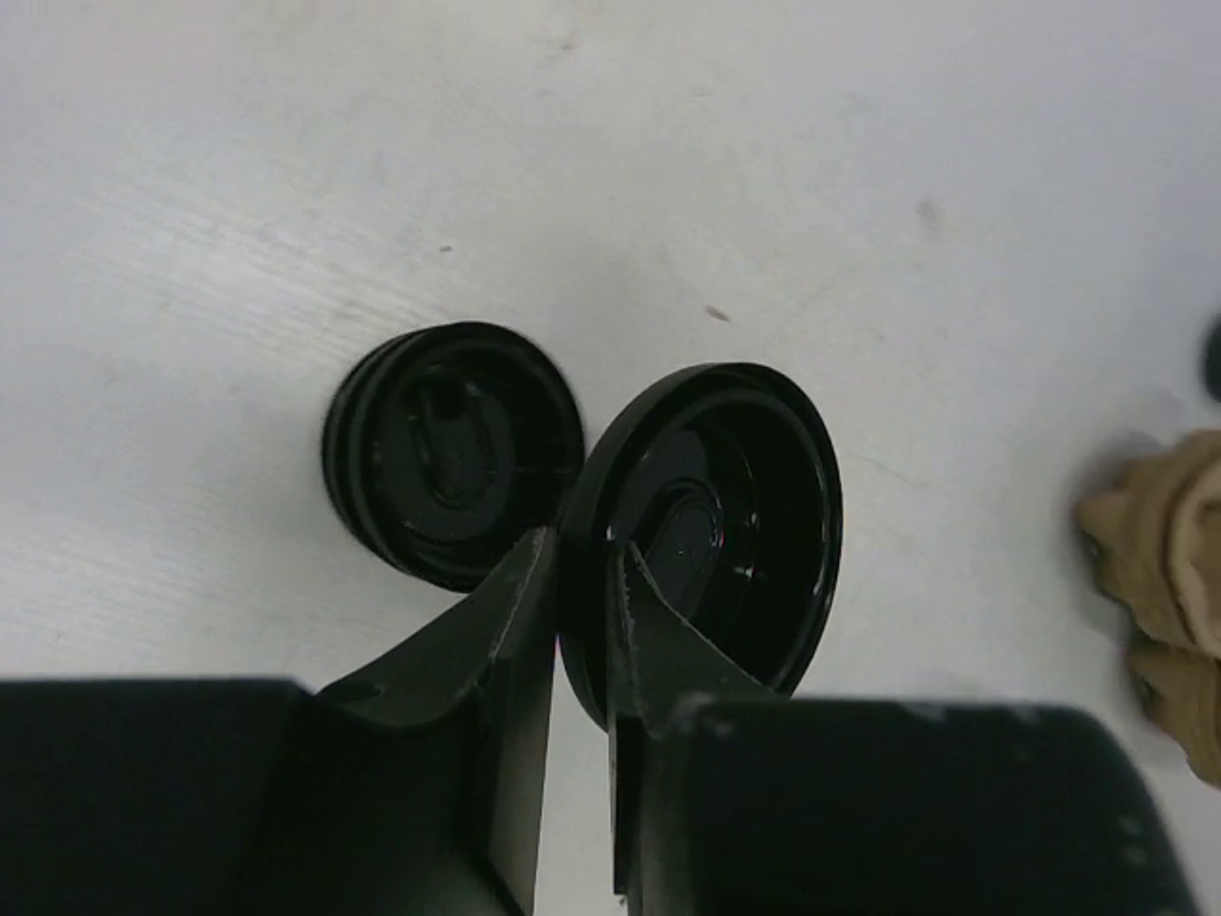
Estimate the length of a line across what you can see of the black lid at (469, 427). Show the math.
Real size ~ 8.9 cm
Edges: (359, 538), (542, 355)
Size in the image = sqrt((542 - 359)**2 + (538 - 355)**2) = 259 px
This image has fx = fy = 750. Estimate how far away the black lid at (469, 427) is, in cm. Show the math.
Distance = focal length * real size / size in the image = 750 * 8.9 / 259 = 25.8 cm
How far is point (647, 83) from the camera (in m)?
0.313
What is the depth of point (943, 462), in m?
0.391
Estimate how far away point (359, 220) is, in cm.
27.8
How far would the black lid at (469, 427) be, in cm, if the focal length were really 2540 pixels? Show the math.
Distance = focal length * real size / size in the image = 2540 * 8.9 / 259 = 87.3 cm
